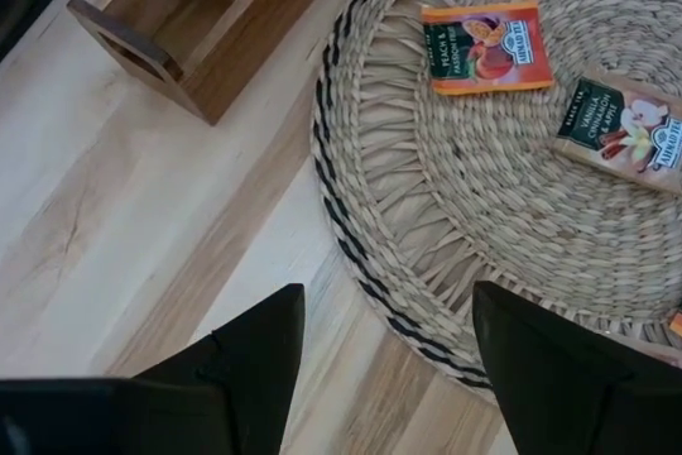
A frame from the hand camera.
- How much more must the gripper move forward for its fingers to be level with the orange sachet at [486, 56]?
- 18.3 cm in the pointing direction.
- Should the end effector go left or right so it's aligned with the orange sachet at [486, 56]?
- For the orange sachet at [486, 56], it's right.
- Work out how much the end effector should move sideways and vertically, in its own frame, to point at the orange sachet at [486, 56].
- It's 7.3 cm right and 7.2 cm up in the gripper's frame.
